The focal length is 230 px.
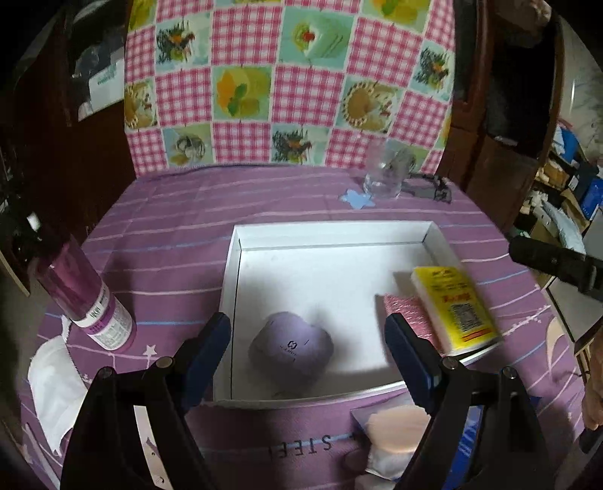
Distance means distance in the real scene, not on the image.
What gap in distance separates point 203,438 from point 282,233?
23.9cm

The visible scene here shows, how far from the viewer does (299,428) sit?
0.148 m

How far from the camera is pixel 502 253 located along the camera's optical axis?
0.311 metres

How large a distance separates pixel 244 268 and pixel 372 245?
0.171 meters

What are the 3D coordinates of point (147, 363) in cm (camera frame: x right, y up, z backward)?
(-16.1, -11.2, -17.2)

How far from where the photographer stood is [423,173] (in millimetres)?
486

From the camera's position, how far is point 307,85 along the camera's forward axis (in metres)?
0.343

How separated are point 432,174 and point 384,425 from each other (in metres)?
0.531

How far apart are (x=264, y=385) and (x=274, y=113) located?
0.443 meters

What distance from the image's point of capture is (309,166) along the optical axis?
49.5 centimetres

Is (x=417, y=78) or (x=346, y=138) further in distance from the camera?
(x=346, y=138)

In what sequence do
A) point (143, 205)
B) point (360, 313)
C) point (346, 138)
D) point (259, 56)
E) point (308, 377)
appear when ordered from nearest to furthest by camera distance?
point (308, 377), point (360, 313), point (259, 56), point (143, 205), point (346, 138)

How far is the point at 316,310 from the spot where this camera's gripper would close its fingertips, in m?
0.105

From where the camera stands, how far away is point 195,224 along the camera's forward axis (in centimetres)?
33.4

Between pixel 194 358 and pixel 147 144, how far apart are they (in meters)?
0.540

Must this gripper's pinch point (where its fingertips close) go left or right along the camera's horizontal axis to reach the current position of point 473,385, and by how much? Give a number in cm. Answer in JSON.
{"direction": "right", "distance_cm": 5.9}

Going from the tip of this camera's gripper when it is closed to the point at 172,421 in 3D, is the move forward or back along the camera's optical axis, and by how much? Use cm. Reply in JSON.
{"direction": "back", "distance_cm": 8.6}

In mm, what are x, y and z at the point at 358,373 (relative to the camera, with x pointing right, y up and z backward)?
(46, -108, -184)

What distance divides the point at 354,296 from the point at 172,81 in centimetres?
50.0

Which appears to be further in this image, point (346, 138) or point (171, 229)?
point (346, 138)

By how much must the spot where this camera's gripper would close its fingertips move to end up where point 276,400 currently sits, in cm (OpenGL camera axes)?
(-2.0, -6.6, -0.3)

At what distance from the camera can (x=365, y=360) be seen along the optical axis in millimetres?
193

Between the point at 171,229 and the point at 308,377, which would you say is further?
the point at 171,229

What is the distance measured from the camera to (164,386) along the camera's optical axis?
57 mm

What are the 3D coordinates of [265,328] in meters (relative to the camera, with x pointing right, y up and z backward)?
(-0.037, -0.067, -0.196)

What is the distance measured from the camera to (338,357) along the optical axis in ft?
0.640

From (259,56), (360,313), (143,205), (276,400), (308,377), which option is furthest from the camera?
(143,205)
